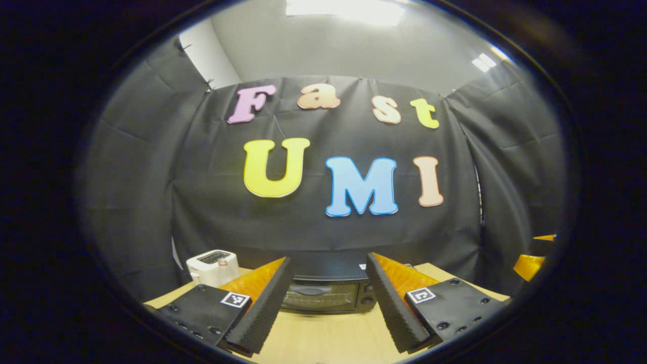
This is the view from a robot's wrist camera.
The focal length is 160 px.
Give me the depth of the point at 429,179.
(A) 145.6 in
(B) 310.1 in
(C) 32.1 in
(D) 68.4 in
C
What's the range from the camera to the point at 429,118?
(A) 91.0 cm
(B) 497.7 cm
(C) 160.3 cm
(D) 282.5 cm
A
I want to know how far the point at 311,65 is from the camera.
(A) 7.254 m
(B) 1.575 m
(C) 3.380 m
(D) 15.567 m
B
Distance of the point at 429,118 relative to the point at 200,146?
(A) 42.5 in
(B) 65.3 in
B
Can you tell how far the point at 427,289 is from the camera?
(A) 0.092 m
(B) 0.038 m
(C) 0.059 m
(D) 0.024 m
C
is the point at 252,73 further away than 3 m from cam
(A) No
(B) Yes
A
